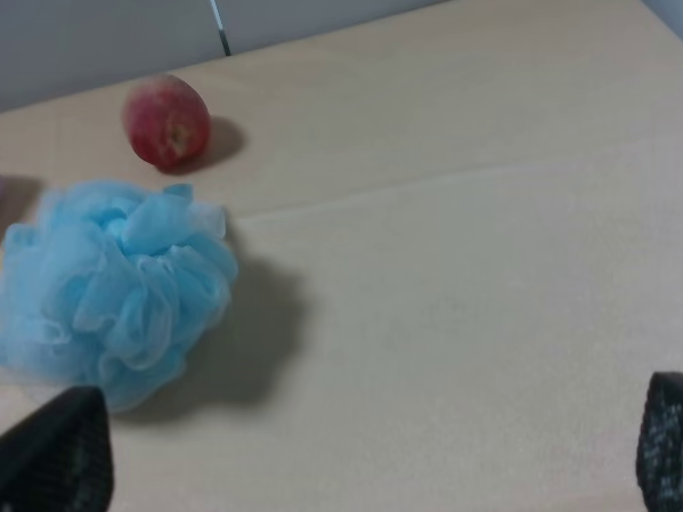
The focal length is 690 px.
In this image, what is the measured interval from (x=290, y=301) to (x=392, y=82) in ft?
0.81

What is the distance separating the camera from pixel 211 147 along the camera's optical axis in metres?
0.59

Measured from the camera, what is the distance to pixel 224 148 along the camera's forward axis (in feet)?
1.93

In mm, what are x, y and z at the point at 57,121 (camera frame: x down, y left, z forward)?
(-123, 259, 644)

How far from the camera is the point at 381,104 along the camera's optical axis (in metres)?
0.60

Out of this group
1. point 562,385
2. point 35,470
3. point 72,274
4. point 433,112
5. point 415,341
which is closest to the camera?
point 35,470

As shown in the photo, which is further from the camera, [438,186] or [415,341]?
[438,186]

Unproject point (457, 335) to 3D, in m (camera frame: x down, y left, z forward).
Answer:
(0.050, -0.073, 0.434)

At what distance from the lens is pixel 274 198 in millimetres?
539

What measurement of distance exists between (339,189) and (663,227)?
0.756 feet

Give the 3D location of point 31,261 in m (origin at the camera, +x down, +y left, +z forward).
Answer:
(0.003, 0.168, 0.384)

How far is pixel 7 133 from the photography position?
64.1 cm

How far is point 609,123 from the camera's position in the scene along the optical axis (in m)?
0.54

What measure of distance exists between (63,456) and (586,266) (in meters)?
0.41

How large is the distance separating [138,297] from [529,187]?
29.0 cm

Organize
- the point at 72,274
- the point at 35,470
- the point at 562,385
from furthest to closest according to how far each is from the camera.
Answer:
the point at 562,385 → the point at 72,274 → the point at 35,470

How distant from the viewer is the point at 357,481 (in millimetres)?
384

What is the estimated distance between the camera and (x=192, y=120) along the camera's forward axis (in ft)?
1.81

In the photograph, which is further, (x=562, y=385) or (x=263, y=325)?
(x=263, y=325)

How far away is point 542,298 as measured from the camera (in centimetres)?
44.4

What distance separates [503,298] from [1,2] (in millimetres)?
496

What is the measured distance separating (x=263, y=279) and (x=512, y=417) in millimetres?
192
